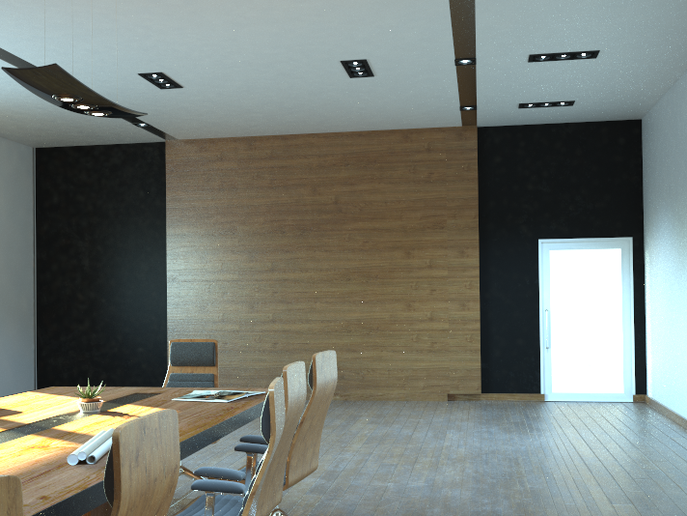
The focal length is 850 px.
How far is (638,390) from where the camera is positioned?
1127 centimetres

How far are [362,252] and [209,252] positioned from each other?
7.19ft

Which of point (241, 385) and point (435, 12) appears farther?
point (241, 385)

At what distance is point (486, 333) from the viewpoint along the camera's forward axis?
38.1 feet

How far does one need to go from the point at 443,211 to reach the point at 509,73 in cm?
301

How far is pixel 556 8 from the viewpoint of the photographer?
22.8 feet

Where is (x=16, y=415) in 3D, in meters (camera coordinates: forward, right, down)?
(4.64, -1.80, 0.87)

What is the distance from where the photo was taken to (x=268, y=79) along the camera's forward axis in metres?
9.01

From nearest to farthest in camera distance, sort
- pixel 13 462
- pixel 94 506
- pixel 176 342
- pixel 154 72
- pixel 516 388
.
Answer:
pixel 94 506
pixel 13 462
pixel 176 342
pixel 154 72
pixel 516 388

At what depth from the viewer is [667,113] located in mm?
9896

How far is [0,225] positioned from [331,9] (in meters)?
6.99

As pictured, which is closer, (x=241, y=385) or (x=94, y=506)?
(x=94, y=506)

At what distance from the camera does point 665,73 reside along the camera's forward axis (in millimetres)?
9085

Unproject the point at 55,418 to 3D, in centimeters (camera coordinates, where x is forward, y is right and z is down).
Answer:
(454, -155, 87)

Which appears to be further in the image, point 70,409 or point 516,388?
point 516,388

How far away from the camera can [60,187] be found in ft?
41.6

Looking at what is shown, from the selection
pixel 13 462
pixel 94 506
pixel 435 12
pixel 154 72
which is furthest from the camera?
pixel 154 72

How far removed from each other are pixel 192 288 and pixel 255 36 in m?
5.41

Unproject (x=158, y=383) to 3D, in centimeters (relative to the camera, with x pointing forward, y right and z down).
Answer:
(1230, -268, 181)

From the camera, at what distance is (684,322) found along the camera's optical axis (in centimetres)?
915

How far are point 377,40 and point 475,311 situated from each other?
4897 millimetres

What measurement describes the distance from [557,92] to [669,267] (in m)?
2.37

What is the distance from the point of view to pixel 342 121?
11212mm
